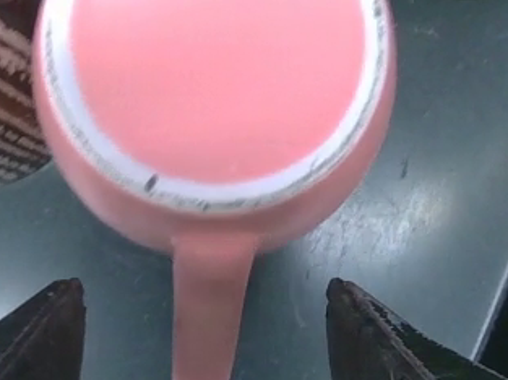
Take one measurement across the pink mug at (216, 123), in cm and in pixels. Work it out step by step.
True size ≈ 6.1 cm
Edges: (77, 195), (393, 32)
Apparent size = √((393 - 77)² + (195 - 32)²) = 356 px
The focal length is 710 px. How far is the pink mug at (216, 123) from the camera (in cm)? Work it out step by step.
Depth = focal length · true size / apparent size = 710 · 6.1 / 356 = 12.2 cm
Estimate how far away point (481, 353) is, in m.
0.218
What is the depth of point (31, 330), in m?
0.110
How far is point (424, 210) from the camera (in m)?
0.218
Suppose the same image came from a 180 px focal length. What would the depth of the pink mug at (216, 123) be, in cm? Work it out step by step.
Depth = focal length · true size / apparent size = 180 · 6.1 / 356 = 3.1 cm
